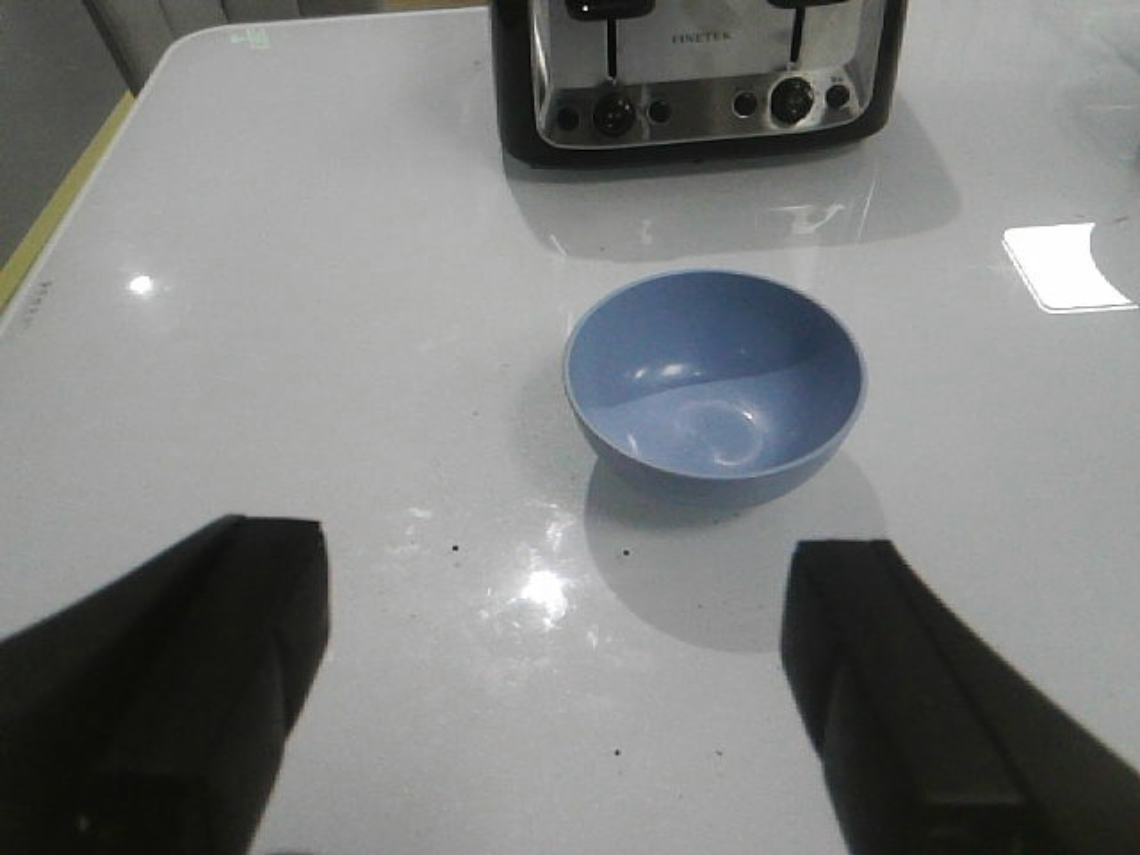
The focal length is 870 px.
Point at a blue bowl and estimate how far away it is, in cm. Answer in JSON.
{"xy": [715, 383], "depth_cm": 45.2}
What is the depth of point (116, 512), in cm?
42.8
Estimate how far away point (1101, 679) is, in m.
0.338
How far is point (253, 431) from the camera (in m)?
0.459
